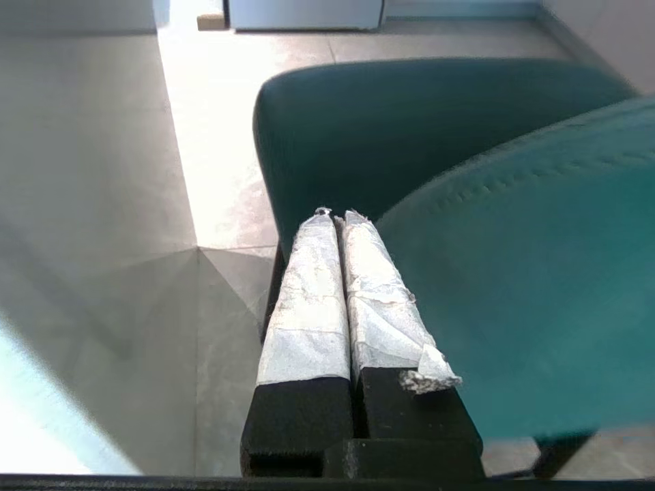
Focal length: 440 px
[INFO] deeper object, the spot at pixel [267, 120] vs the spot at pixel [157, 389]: The spot at pixel [157, 389]
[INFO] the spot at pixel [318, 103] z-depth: 43.8 centimeters
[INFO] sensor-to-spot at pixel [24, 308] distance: 21.1 centimeters
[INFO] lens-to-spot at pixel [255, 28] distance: 182.9 centimeters
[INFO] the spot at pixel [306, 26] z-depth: 184.0 centimeters
